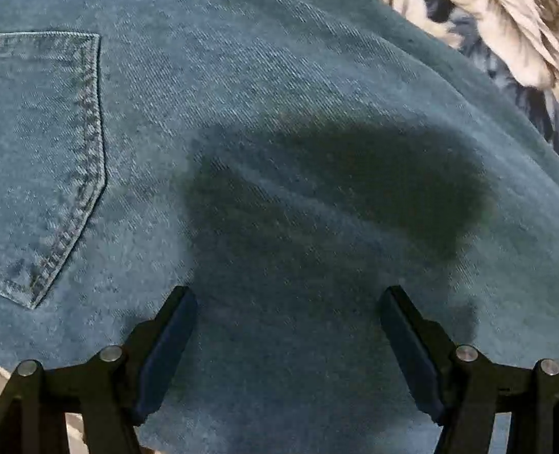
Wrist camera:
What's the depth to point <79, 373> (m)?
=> Point <79, 373> sits about 0.066 metres away.
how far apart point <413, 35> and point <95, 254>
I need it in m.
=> I'd say 0.158 metres.
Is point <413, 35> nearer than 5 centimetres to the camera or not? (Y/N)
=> N.
